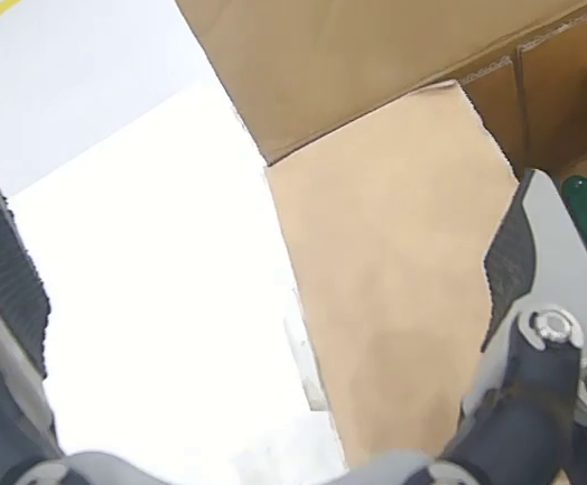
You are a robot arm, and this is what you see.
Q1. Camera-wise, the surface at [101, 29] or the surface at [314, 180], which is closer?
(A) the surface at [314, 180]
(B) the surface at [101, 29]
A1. A

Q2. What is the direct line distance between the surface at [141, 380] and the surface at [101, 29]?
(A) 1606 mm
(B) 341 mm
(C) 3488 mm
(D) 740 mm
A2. A

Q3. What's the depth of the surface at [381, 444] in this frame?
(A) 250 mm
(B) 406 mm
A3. A

